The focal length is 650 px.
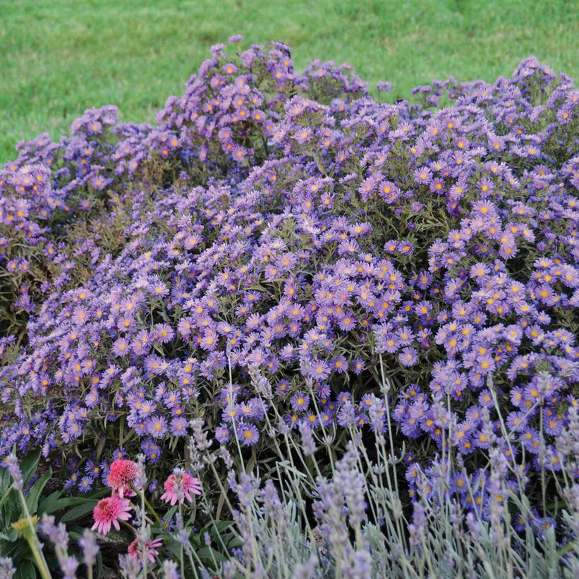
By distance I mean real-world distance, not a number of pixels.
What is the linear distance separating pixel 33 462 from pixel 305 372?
1177 millimetres

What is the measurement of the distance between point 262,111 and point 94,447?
6.15ft

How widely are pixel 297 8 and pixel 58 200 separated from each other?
6.61 meters

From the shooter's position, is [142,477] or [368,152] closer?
[142,477]

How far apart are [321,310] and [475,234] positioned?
0.62 metres

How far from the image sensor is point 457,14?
822 centimetres

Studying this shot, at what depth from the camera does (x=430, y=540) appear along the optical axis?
1.96 m

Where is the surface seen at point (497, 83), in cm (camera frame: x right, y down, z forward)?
(111, -110, 349)

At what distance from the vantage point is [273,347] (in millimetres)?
2408

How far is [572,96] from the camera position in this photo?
2803 millimetres

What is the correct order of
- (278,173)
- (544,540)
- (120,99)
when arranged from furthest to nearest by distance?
(120,99)
(278,173)
(544,540)

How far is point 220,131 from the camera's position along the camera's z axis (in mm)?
3434

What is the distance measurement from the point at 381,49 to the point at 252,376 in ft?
22.4

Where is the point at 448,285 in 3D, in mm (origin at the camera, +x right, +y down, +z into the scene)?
(573, -15, 2350)

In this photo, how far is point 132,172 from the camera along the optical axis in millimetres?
3748

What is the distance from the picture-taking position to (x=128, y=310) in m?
2.58

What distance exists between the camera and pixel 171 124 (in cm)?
386

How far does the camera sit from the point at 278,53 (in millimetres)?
3584

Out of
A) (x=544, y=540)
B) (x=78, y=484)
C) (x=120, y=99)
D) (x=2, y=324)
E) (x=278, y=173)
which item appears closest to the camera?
(x=544, y=540)

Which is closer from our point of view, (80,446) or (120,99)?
(80,446)

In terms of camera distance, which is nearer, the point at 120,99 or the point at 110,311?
the point at 110,311

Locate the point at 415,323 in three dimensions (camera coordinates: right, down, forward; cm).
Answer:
(48, 13, 249)

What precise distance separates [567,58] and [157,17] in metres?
5.44
